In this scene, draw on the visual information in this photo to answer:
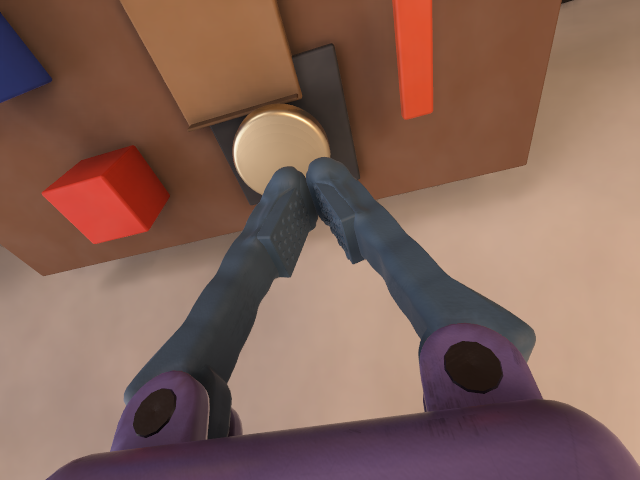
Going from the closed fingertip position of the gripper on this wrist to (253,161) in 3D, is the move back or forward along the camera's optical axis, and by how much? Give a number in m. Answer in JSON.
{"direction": "forward", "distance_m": 0.066}

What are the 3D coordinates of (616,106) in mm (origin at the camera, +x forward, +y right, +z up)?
(372, 368, 166)

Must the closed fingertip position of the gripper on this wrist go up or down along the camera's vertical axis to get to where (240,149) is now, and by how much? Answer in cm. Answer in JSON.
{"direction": "up", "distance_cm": 3.6}

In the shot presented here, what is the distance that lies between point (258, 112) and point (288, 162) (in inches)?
1.41

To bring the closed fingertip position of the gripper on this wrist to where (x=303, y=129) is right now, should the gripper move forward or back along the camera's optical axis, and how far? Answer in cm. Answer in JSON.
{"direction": "forward", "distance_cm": 5.3}

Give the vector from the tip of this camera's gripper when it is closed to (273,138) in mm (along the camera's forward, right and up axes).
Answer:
(56, -26, 42)

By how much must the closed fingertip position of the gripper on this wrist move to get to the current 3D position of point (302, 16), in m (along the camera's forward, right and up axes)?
(0.050, -0.007, 0.114)

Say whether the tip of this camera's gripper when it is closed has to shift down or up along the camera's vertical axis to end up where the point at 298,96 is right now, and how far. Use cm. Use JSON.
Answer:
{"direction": "up", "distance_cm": 7.4}

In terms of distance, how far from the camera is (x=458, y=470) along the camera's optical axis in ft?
0.114

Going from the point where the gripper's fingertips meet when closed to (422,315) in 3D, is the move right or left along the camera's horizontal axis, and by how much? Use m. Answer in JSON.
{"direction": "right", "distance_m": 0.027}

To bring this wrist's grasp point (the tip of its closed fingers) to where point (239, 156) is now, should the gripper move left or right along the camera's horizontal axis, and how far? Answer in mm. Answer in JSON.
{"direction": "left", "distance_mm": 50}

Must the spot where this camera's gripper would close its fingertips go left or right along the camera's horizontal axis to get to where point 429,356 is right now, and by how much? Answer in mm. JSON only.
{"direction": "right", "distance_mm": 24}

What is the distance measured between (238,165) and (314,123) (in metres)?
0.058

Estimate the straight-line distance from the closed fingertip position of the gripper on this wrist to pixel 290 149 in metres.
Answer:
0.073

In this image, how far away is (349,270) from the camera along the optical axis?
0.289m

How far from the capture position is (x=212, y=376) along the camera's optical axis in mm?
73

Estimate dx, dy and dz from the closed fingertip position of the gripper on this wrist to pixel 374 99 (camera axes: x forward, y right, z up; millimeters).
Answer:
(83, 43, 79)

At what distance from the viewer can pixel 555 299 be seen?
0.713ft

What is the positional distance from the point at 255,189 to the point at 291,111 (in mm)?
61

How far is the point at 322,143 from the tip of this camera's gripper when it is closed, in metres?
0.071
